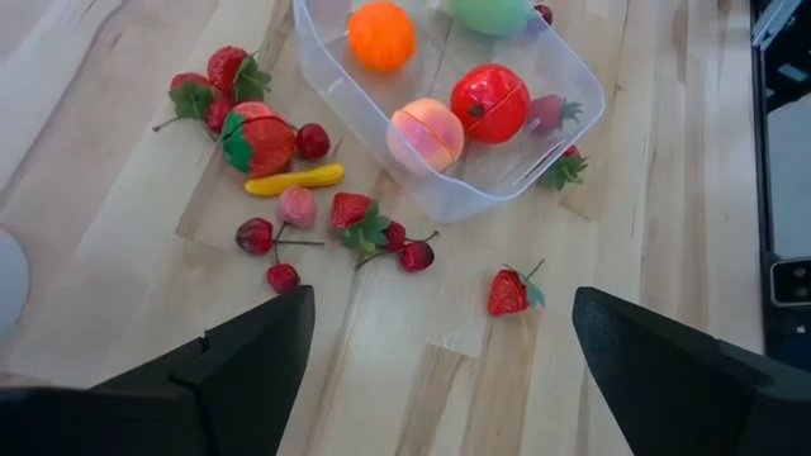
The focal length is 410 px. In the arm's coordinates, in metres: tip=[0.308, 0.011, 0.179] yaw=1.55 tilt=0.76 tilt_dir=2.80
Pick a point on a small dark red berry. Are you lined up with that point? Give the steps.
Small dark red berry: at (255, 232)
Spot straight below the gripper: (348, 353)
Gap right in the image ≈ -0.065 m
Gap up in the image ≈ 0.069 m
Image right, in the arm's axes = (cos(yaw), sin(yaw)) = (cos(1.55), sin(1.55)) = (0.021, 1.000)
Image up, in the arm's axes = (-sin(yaw), cos(yaw)) = (-1.000, 0.021)
Move = gap right · image right + gap up · image up = -0.065 · (0.021, 1.000) + 0.069 · (-1.000, 0.021) = (-0.070, -0.064) m
Goal = tip + move = (0.308, 0.011) + (-0.070, -0.064) = (0.238, -0.053) m
Distance to move = √((-0.070)² + (-0.064)²) = 0.095 m
Lined up (within 0.02 m)? 0.095 ≥ 0.02, so no
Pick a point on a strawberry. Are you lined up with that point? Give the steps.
Strawberry: at (516, 295)
Spot straight below the gripper: (348, 353)
Gap right in the image ≈ 0.109 m
Gap up in the image ≈ 0.038 m
Image right, in the arm's axes = (cos(yaw), sin(yaw)) = (cos(1.55), sin(1.55)) = (0.021, 1.000)
Image up, in the arm's axes = (-sin(yaw), cos(yaw)) = (-1.000, 0.021)
Move = gap right · image right + gap up · image up = 0.109 · (0.021, 1.000) + 0.038 · (-1.000, 0.021) = (-0.036, 0.110) m
Goal = tip + move = (0.308, 0.011) + (-0.036, 0.110) = (0.272, 0.121) m
Distance to move = √((-0.036)² + 0.110²) = 0.116 m
Lined up (within 0.02 m)? 0.116 ≥ 0.02, so no
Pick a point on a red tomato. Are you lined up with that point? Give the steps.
Red tomato: at (491, 94)
Spot straight below the gripper: (348, 353)
Gap right in the image ≈ 0.083 m
Gap up in the image ≈ 0.177 m
Image right, in the arm's axes = (cos(yaw), sin(yaw)) = (cos(1.55), sin(1.55)) = (0.021, 1.000)
Image up, in the arm's axes = (-sin(yaw), cos(yaw)) = (-1.000, 0.021)
Move = gap right · image right + gap up · image up = 0.083 · (0.021, 1.000) + 0.177 · (-1.000, 0.021) = (-0.175, 0.087) m
Goal = tip + move = (0.308, 0.011) + (-0.175, 0.087) = (0.133, 0.098) m
Distance to move = √((-0.175)² + 0.087²) = 0.195 m
Lined up (within 0.02 m)? 0.195 ≥ 0.02, so no
